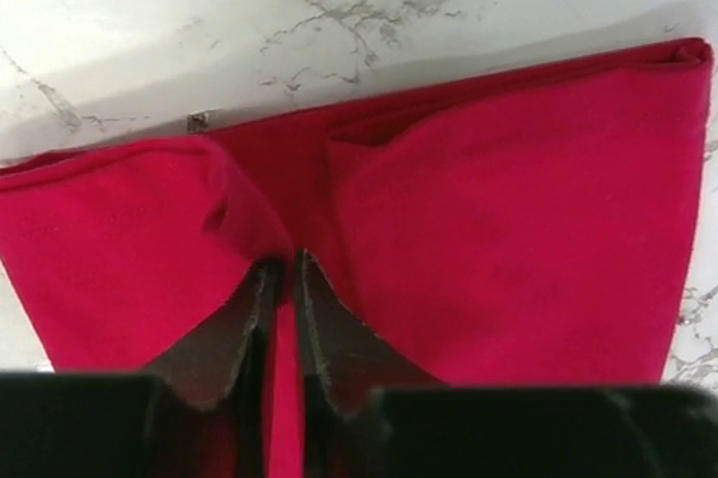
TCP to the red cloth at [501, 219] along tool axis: 1.3 inches
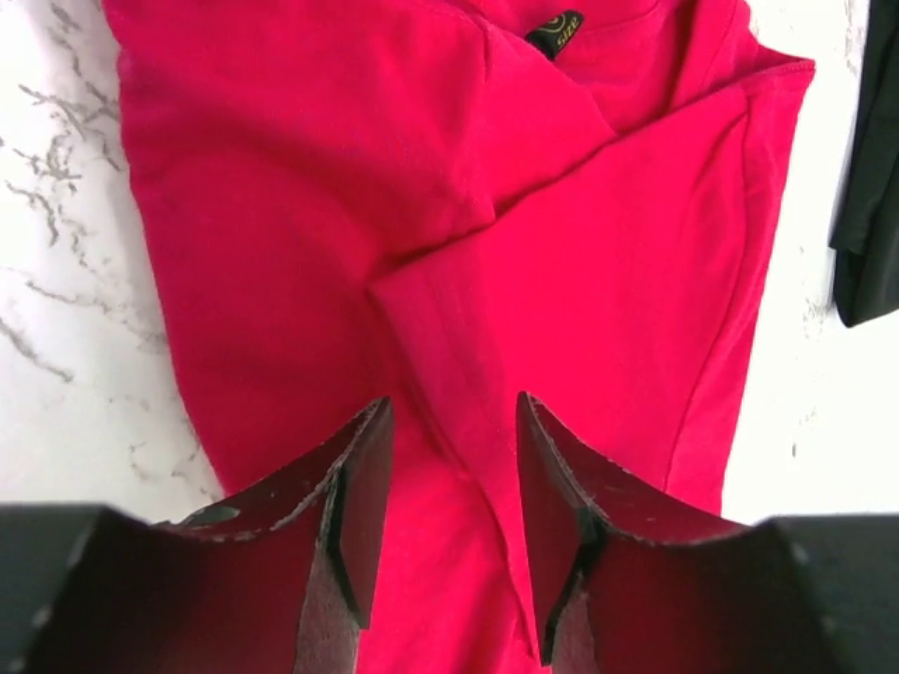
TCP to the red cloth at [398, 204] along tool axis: 1.0 inches
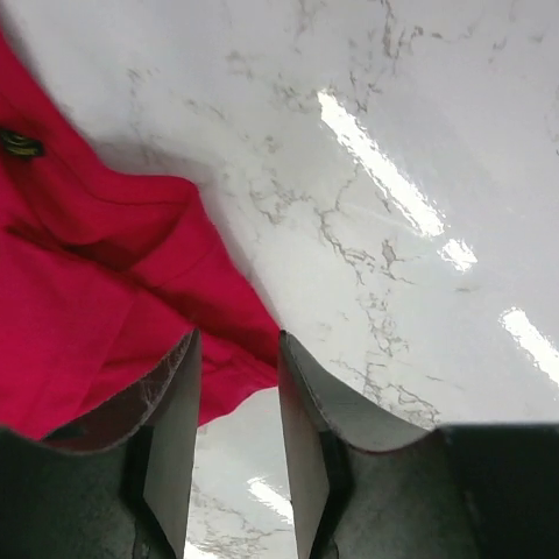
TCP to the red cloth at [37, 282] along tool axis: 2.1 inches
